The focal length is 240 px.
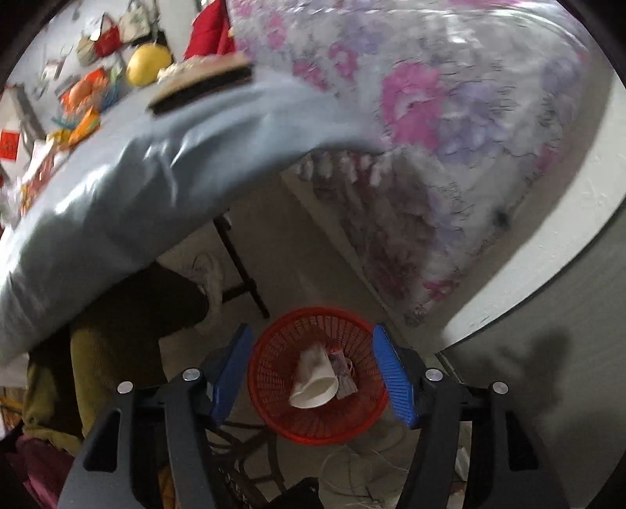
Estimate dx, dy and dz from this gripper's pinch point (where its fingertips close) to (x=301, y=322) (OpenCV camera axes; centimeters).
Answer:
(-2.2, 5.6, 25.7)

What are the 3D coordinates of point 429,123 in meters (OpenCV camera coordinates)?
(0.108, -0.134, 0.178)

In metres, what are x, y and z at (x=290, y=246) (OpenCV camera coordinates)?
(-0.098, -0.079, 0.949)

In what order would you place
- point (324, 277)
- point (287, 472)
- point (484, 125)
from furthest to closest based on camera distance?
1. point (324, 277)
2. point (287, 472)
3. point (484, 125)

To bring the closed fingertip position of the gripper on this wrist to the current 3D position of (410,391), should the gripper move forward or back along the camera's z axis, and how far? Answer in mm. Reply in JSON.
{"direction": "back", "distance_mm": 61}

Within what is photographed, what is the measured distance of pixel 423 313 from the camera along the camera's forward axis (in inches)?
14.68

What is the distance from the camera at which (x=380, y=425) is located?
22.82 inches

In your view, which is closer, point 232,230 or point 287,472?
point 287,472

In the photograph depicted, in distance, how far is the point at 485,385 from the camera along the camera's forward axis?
1.440 ft

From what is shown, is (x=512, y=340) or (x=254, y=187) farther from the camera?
(x=512, y=340)

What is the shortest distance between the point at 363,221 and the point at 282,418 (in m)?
0.371

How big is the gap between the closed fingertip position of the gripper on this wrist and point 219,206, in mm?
109

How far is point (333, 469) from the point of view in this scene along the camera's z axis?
51.8 cm

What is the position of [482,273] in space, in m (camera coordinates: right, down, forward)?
(0.262, 0.011, 0.312)

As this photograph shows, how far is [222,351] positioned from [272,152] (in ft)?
0.390

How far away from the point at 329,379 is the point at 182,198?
31.4cm

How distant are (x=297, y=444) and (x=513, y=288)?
672 millimetres

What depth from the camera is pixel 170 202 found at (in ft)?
0.467

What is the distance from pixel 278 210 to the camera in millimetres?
1058

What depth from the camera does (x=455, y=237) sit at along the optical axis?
0.719 ft

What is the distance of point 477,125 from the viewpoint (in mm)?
131

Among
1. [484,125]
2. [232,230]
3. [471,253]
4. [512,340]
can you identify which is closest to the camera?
[484,125]

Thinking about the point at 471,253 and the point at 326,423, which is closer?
the point at 471,253

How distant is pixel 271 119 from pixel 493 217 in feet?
0.669

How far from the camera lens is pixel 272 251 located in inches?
37.12

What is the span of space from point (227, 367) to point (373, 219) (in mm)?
347

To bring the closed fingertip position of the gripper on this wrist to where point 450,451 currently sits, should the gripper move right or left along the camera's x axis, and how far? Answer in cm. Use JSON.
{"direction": "right", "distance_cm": 3.2}
